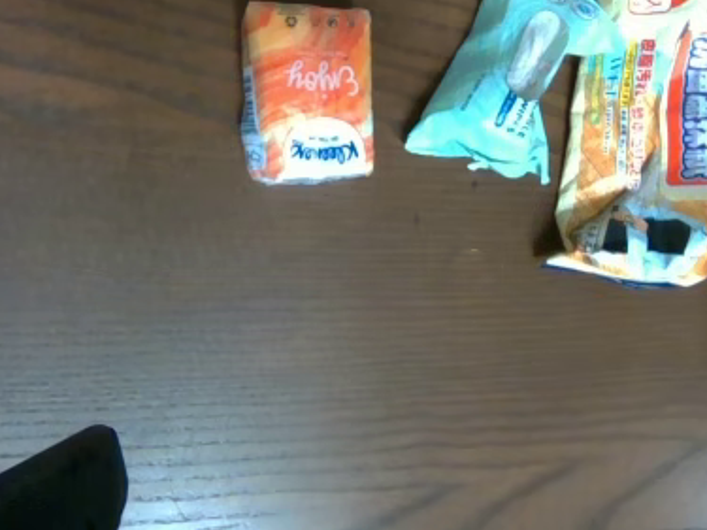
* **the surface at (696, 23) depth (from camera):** 11 inches
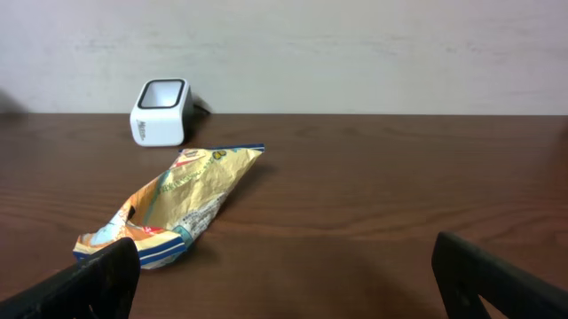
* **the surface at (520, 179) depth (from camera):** 15 inches
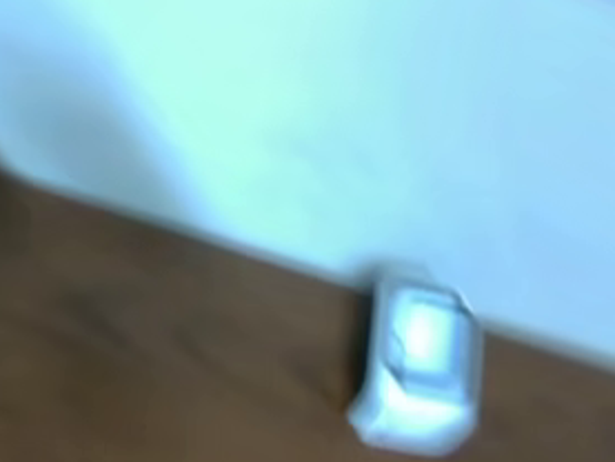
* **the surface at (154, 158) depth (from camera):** 23 inches
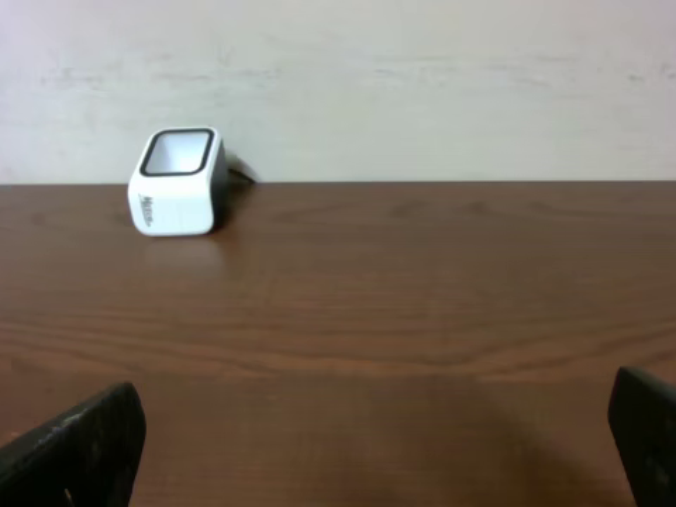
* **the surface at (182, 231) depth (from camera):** 20 inches
